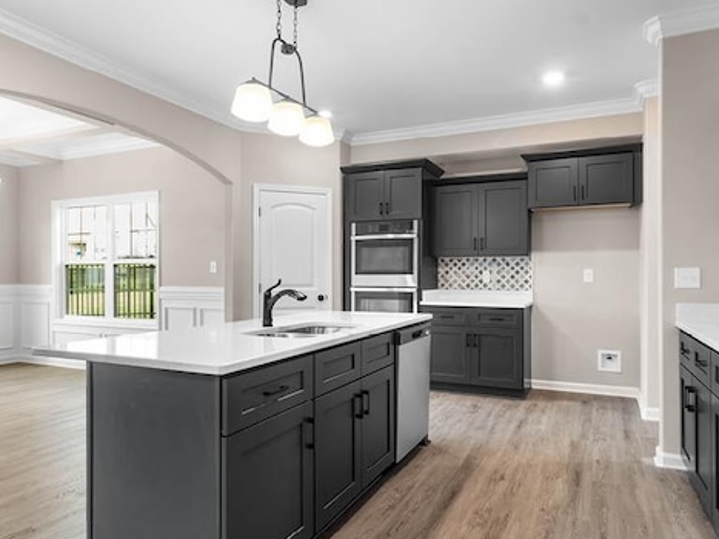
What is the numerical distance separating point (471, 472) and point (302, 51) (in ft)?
9.82

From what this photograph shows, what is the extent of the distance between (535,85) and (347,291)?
2.64 meters

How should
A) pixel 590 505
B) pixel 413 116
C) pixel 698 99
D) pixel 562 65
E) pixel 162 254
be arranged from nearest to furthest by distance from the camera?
1. pixel 590 505
2. pixel 698 99
3. pixel 562 65
4. pixel 413 116
5. pixel 162 254

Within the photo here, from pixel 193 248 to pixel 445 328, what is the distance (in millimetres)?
2974

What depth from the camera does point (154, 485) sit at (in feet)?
5.57

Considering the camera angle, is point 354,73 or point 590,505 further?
point 354,73

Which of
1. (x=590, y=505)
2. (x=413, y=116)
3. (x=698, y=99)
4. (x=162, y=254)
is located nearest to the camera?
(x=590, y=505)

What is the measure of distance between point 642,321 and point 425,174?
96.4 inches

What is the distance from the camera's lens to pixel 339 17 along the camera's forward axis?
3193 mm

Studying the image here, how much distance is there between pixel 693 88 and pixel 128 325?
5.96 m

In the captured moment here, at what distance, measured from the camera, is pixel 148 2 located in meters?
3.01

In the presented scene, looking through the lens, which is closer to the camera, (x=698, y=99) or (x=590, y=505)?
(x=590, y=505)

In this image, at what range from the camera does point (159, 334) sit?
2.28 m

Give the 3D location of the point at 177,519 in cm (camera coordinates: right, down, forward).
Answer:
(-59, 82, 166)

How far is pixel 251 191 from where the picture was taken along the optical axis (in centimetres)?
520

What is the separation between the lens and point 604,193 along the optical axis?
4763mm

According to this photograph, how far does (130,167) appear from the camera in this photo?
6293 millimetres

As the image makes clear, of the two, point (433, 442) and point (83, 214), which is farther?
point (83, 214)

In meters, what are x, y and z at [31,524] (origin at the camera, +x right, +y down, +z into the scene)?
(-1.54, 1.20, 2.38)

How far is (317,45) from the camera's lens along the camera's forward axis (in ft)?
11.8

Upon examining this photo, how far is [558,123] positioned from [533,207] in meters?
0.78

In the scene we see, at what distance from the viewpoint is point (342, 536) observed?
2.28 meters

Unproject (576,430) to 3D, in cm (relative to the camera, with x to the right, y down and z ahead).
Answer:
(165, 122, 391)
